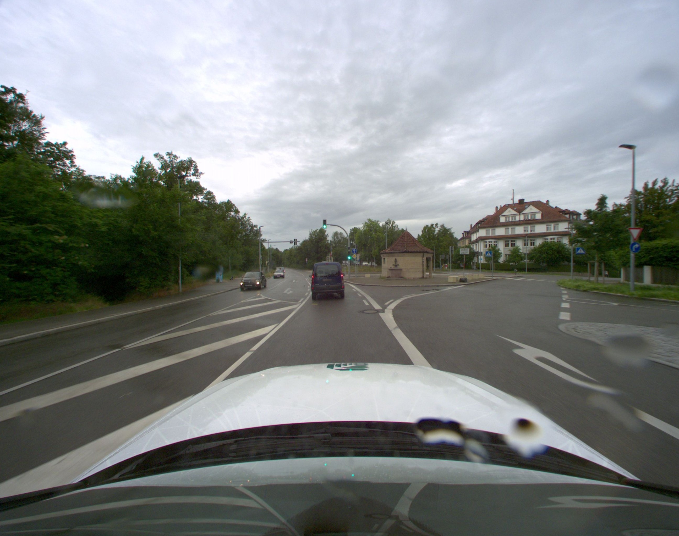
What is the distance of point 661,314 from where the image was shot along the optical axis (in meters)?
8.86

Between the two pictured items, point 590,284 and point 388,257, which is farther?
point 388,257

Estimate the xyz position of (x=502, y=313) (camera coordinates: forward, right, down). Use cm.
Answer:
(854, 531, 155)

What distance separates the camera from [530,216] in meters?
60.2

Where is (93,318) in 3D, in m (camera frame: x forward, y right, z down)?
(8.36, -8.27, 1.70)

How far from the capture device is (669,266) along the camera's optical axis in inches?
705

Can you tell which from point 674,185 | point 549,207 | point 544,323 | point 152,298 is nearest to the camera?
point 544,323

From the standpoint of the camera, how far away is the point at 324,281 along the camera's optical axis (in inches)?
457

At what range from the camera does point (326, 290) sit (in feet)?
38.0

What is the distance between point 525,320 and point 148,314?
13.0m

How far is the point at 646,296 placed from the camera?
12767mm

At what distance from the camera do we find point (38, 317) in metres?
9.07

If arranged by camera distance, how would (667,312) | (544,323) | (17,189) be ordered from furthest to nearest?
1. (17,189)
2. (667,312)
3. (544,323)

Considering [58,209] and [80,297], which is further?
[80,297]

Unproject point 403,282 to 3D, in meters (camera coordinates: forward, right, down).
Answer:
(20.99, 4.91, 1.28)

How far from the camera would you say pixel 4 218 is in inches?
384

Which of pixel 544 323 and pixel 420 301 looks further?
pixel 420 301

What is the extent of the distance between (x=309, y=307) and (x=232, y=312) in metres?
2.84

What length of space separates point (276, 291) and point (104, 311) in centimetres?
871

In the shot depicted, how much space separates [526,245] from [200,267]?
6879cm

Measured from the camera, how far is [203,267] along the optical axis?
3855 centimetres

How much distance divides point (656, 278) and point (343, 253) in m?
55.6

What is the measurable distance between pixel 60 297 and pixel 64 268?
127cm
